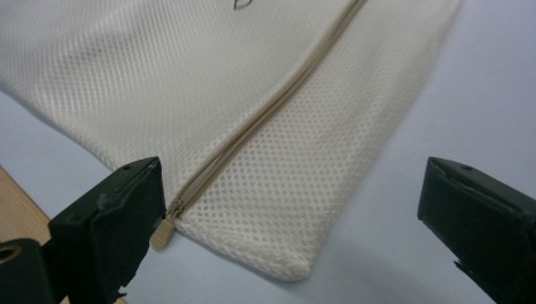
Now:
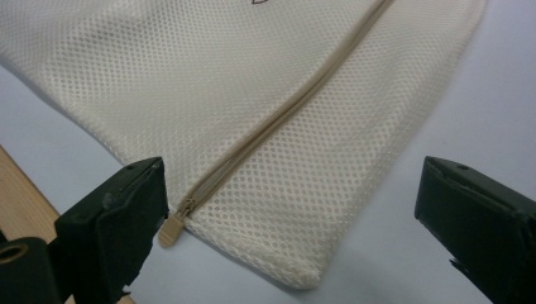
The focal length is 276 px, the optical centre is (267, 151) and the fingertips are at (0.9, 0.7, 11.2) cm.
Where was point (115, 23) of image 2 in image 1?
[102, 39]
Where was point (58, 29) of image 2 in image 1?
[49, 50]
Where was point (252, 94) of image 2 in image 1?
[237, 95]
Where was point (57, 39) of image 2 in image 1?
[48, 59]
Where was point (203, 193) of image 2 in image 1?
[191, 193]
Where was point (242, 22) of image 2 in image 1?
[225, 28]
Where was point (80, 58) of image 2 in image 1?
[70, 76]
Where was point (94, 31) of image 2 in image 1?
[82, 48]
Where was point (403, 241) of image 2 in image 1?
[394, 227]
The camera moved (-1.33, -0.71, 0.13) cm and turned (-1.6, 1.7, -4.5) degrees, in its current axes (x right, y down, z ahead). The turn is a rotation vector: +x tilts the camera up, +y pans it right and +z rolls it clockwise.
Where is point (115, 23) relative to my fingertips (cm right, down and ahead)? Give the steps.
Same point in image 1: (102, 39)
Lens distortion: small
Without the rotation = (102, 39) rotated by (1.6, -1.7, 4.5) degrees = (98, 14)
Disparity in x = 98 − 115 = -17 px
Pixels from centre = 98 − 267 = -169 px
Depth = (focal length × move right − pixels from centre × move ahead) / disparity = (276 × (-1.33) − (-169) × 0.13) / (-17) = (-367.08 − (-21.97)) / (-17) = -345.11 / (-17) = 20.3 cm
Right of the camera = (x − centre x) × depth / focal length = (115 − 267) × 20.3 / 276 = -11.2 cm
Down from the camera = (y − centre y) × depth / focal length = (23 − 151) × 20.3 / 276 = -9.4 cm
From the fingertips = (right, down, depth) − fingertips = (-11.2, -9.4, 20.3) − (0.9, 0.7, 11.2) = (-12.1, -10.1, 9.1) cm
If I closed now, would that point be between the fingertips? no
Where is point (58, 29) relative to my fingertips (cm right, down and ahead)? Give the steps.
Same point in image 1: (49, 50)
Lens distortion: small
Without the rotation = (49, 50) rotated by (1.6, -1.7, 4.5) degrees = (42, 21)
Disparity in x = 42 − 58 = -16 px
Pixels from centre = 42 − 267 = -225 px
Depth = (focal length × move right − pixels from centre × move ahead) / disparity = (276 × (-1.33) − (-225) × 0.13) / (-16) = (-367.08 − (-29.25)) / (-16) = -337.83 / (-16) = 21.1 cm
Right of the camera ≈ -16.2 cm
Down from the camera ≈ -9.4 cm
From the fingertips = (right, down, depth) − fingertips = (-16.2, -9.4, 21.1) − (0.9, 0.7, 11.2) = (-17.1, -10.1, 9.9) cm
If I closed now, would that point be between the fingertips? no
